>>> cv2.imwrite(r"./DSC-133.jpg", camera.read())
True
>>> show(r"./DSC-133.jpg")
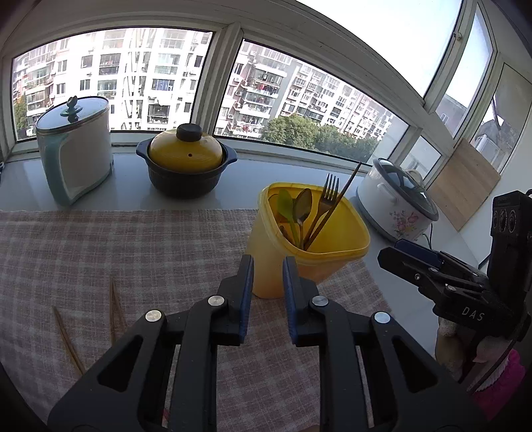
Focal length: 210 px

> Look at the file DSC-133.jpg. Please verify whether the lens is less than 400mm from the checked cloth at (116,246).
Yes
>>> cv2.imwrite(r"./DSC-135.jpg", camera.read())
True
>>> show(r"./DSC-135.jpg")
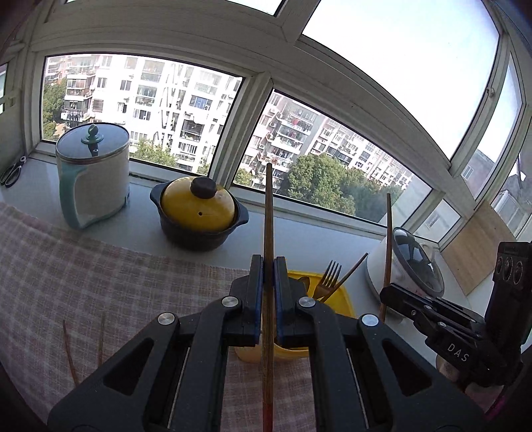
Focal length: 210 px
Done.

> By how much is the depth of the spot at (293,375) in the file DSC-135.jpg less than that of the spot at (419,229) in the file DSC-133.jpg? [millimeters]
192mm
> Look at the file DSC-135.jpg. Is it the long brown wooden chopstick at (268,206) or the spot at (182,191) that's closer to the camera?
The long brown wooden chopstick at (268,206)
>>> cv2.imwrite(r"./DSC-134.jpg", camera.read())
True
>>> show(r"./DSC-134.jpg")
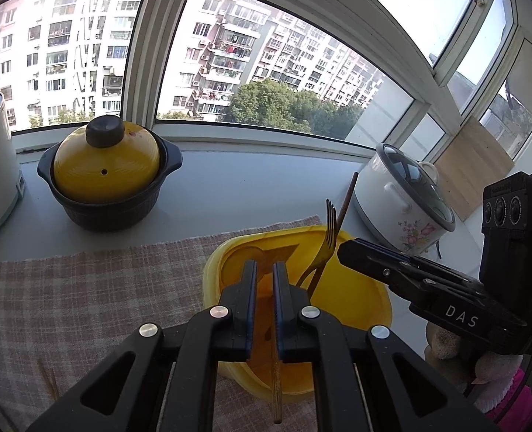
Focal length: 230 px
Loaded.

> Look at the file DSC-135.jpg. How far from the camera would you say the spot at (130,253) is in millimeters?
310mm
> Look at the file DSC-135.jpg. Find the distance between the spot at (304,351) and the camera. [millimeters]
175mm
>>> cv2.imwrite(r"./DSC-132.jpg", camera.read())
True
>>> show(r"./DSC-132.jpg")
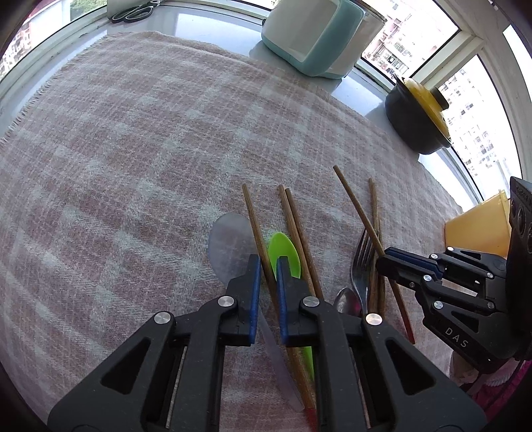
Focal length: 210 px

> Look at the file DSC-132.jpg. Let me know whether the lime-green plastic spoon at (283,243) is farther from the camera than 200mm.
No
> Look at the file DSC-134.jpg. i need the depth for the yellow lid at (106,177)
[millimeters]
191mm
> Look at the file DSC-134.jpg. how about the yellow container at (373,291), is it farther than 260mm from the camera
No
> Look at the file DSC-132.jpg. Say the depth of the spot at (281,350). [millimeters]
115mm
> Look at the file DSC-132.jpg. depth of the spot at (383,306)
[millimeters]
154mm
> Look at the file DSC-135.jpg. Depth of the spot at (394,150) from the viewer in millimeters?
518mm
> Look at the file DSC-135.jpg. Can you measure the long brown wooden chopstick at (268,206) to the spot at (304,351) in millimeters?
158mm
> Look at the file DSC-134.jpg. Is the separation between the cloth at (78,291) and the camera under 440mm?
Yes
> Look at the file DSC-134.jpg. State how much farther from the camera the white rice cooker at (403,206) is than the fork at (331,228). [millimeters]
184mm
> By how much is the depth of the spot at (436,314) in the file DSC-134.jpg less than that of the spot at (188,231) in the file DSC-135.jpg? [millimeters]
238mm
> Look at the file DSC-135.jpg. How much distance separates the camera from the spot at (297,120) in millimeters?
478mm
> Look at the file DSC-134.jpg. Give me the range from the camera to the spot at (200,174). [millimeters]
386mm
